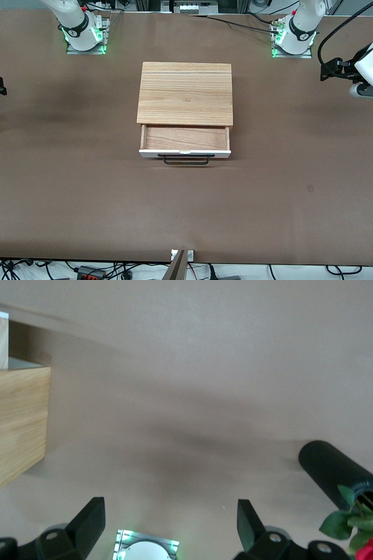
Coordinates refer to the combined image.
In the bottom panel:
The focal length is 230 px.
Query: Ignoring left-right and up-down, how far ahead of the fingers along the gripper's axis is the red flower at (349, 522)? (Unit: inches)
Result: ~7 in
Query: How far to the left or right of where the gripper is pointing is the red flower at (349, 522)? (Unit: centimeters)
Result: right by 27 cm
